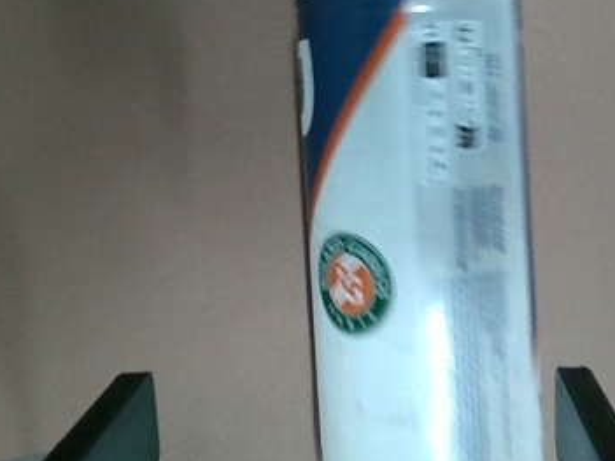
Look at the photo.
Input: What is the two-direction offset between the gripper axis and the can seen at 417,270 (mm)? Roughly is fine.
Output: Right by 15 millimetres, then up by 22 millimetres
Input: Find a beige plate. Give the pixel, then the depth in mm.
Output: Not in the image
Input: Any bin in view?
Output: No
